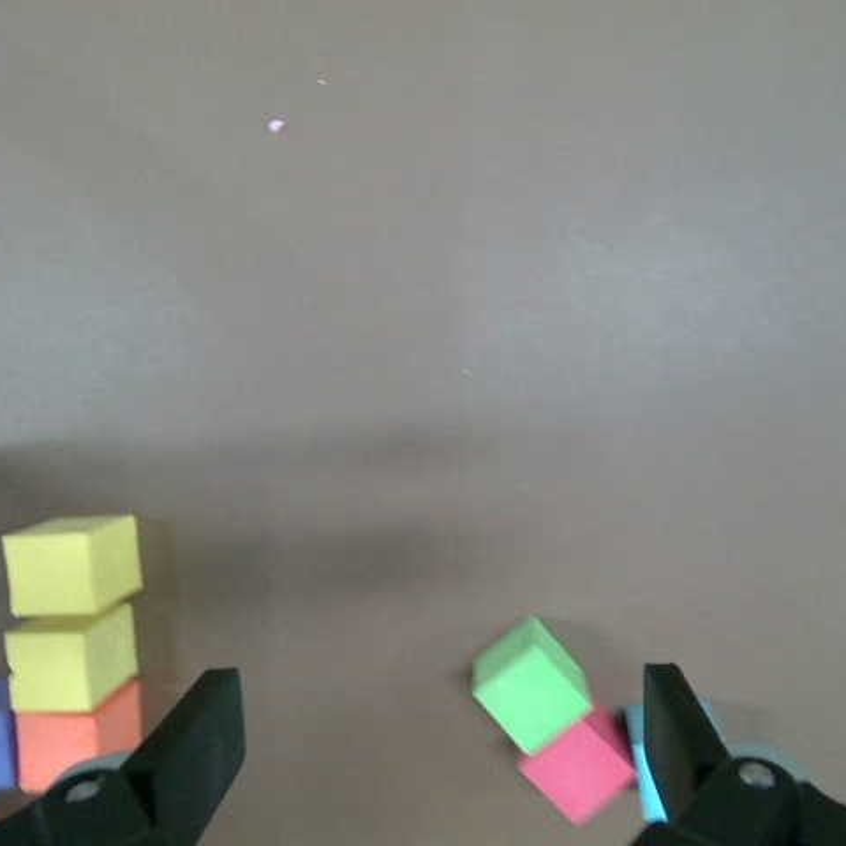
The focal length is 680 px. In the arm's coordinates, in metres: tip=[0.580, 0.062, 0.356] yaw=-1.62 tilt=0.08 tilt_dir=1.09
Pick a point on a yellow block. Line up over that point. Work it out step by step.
Yellow block: pixel (73, 564)
Going straight down, the gripper lands at: (506, 464)
Error right in the image ≈ -0.307 m
Error up in the image ≈ -0.062 m
Image right, in the arm's axes = (cos(yaw), sin(yaw)) = (cos(-1.62), sin(-1.62)) = (-0.049, -0.999)
Image up, in the arm's axes = (-sin(yaw), cos(yaw)) = (0.999, -0.049)
Move = error right × image right + error up × image up = -0.307 × (-0.049, -0.999) + (-0.062) × (0.999, -0.049) = (-0.047, 0.310) m
Target = tip + move = (0.580, 0.062) + (-0.047, 0.310) = (0.533, 0.372) m
Distance to move = √((-0.047)² + 0.310²) = 0.314 m
Lined up to begin with (within 0.02 m)? 0.314 ≥ 0.02, so no
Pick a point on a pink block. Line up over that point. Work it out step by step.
Pink block: pixel (586, 767)
Going straight down, the gripper lands at: (506, 464)
Error right in the image ≈ 0.057 m
Error up in the image ≈ -0.210 m
Image right, in the arm's axes = (cos(yaw), sin(yaw)) = (cos(-1.62), sin(-1.62)) = (-0.049, -0.999)
Image up, in the arm's axes = (-sin(yaw), cos(yaw)) = (0.999, -0.049)
Move = error right × image right + error up × image up = 0.057 × (-0.049, -0.999) + (-0.210) × (0.999, -0.049) = (-0.213, -0.047) m
Target = tip + move = (0.580, 0.062) + (-0.213, -0.047) = (0.367, 0.015) m
Distance to move = √((-0.213)² + (-0.047)²) = 0.218 m
Lined up to begin with (within 0.02 m)? 0.218 ≥ 0.02, so no
